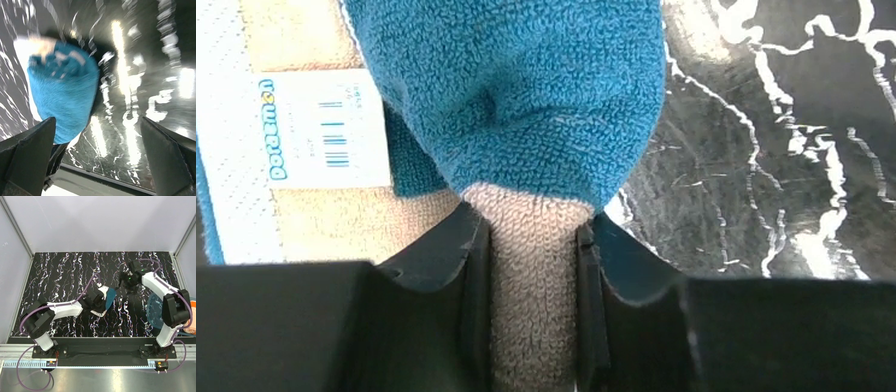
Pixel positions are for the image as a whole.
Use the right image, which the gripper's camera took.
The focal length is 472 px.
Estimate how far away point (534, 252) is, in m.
0.098
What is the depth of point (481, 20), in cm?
10.2
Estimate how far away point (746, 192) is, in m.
0.194
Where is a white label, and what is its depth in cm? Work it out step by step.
Position in the image: (319, 142)
Edges: (263, 136), (385, 123)
Span in pixels = √((385 − 263)² + (136 − 123)²) = 123 px
Actual span ≈ 3.6 cm
Distance = focal length × actual span / span in pixels = 472 × 3.6 / 123 = 13.8 cm
